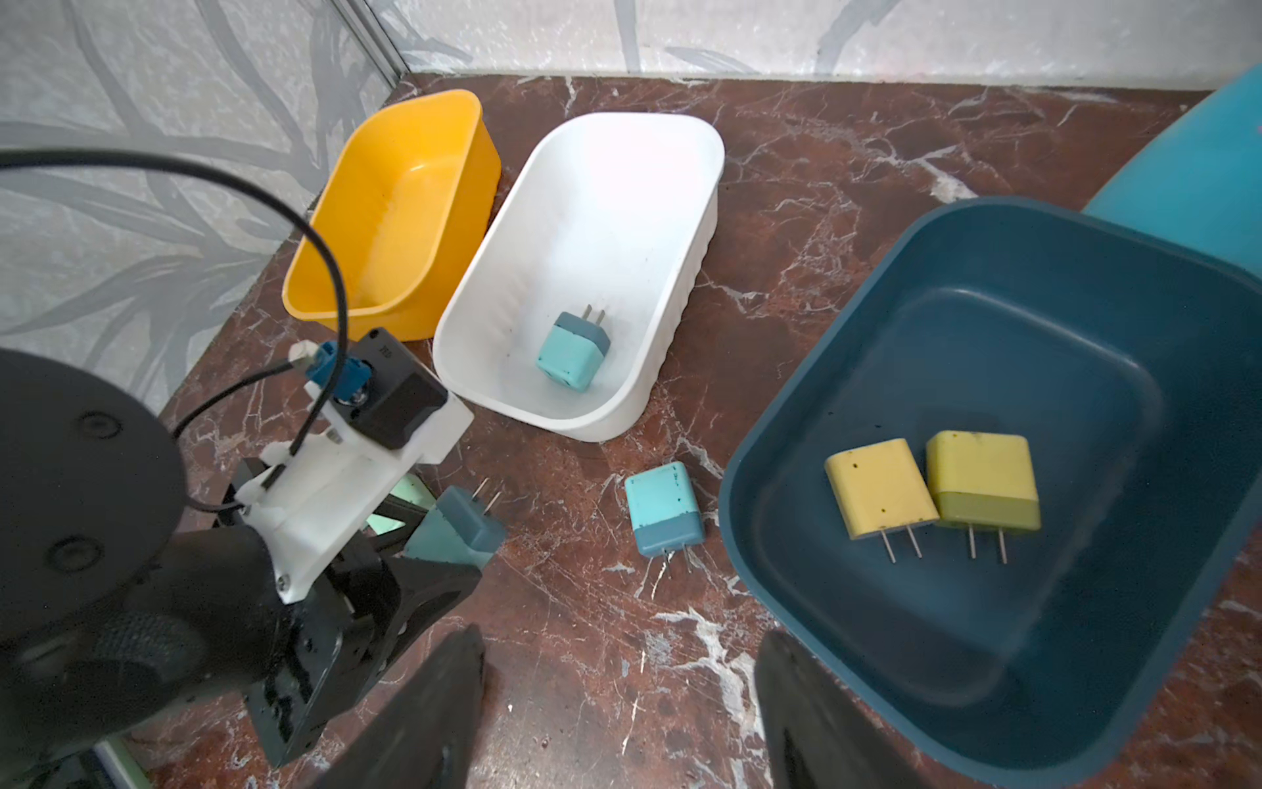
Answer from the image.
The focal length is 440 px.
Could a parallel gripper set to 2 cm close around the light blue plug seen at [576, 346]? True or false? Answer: False
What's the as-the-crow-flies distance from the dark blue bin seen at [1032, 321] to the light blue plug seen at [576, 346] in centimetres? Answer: Around 29.0 cm
